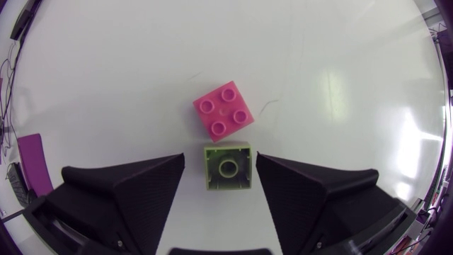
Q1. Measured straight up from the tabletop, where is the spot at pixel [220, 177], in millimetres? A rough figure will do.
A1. about 18 millimeters

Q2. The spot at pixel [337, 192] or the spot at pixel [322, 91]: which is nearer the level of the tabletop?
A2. the spot at pixel [322, 91]

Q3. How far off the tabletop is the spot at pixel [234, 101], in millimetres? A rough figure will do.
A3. about 18 millimeters

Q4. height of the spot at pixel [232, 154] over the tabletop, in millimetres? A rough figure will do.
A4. about 17 millimeters

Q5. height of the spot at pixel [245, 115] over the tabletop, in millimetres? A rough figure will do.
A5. about 19 millimeters

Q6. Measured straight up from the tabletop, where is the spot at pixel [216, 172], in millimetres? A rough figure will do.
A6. about 17 millimeters

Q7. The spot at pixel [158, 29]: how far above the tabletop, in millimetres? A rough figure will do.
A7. about 0 millimeters

